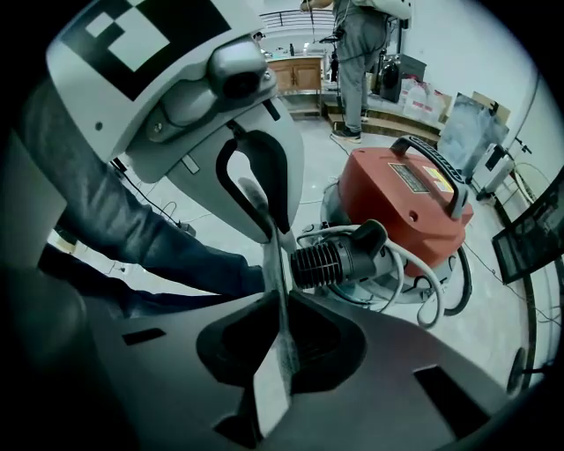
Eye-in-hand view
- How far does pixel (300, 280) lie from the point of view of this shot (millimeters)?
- 137 millimeters
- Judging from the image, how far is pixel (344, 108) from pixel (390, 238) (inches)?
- 74.5 inches
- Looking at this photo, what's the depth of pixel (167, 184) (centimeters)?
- 111.5 centimeters
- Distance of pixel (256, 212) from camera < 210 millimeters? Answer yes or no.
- yes
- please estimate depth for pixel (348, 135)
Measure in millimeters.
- 1118 millimeters
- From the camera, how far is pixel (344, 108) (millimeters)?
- 1205 millimeters
